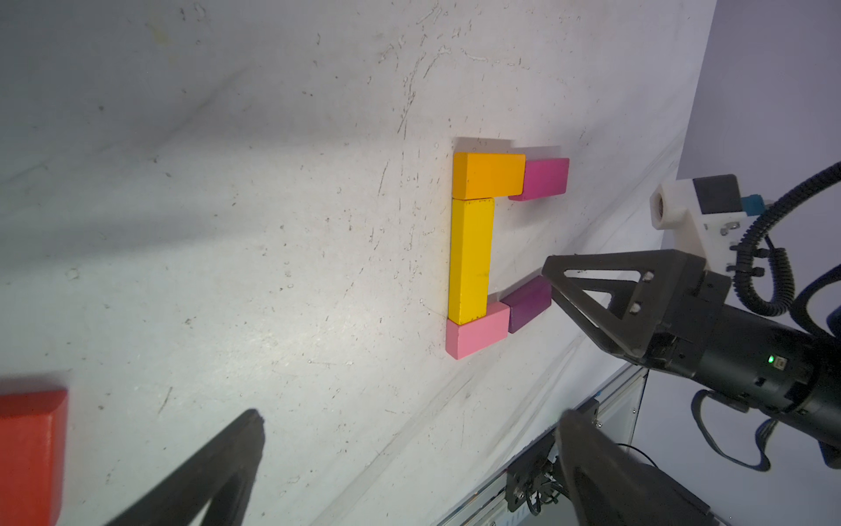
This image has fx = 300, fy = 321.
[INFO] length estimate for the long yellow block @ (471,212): 8.9 cm
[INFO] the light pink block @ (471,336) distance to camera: 24.1 cm
